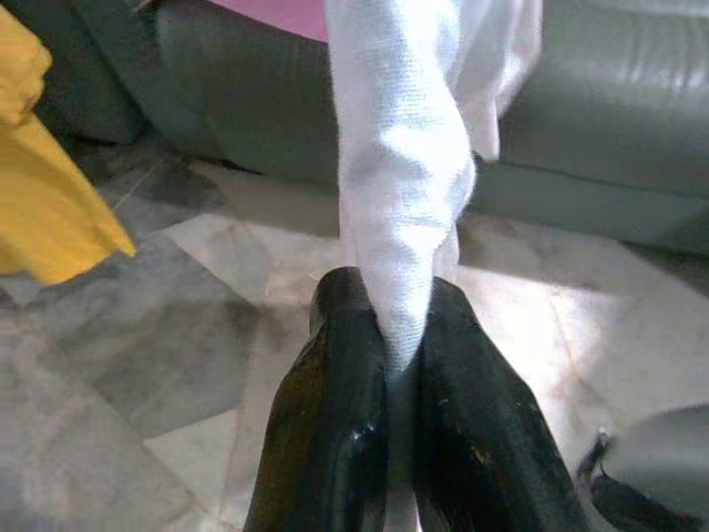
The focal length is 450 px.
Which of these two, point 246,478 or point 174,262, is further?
point 174,262

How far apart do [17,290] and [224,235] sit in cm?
45.2

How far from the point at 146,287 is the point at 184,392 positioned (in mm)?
254

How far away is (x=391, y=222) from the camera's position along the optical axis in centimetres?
6.6

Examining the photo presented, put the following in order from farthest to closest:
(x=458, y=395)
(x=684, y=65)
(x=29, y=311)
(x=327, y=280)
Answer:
1. (x=29, y=311)
2. (x=684, y=65)
3. (x=327, y=280)
4. (x=458, y=395)

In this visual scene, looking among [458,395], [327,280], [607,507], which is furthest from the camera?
[607,507]

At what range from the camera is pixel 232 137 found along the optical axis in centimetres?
90.8

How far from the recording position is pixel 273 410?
0.066 meters

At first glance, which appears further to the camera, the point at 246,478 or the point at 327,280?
the point at 246,478

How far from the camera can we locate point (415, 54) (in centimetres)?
6.6

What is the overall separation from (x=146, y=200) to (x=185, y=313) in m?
0.332

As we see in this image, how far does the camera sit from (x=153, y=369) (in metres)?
0.864

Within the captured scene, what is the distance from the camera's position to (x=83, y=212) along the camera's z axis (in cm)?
78.7

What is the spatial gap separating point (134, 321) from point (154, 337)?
0.059 meters

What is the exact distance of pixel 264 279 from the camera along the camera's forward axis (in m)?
0.948

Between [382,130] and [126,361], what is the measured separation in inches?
37.30

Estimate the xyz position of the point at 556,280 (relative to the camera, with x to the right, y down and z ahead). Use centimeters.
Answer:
(41.0, 2.8, 91.1)

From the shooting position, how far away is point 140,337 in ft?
2.938

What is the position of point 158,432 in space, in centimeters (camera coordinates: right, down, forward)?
(-35.7, 29.9, 80.5)

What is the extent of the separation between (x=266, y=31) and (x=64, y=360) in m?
0.727

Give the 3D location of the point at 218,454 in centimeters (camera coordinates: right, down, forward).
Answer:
(-24.1, 32.9, 78.2)

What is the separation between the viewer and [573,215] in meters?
0.882

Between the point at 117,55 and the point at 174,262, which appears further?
the point at 174,262
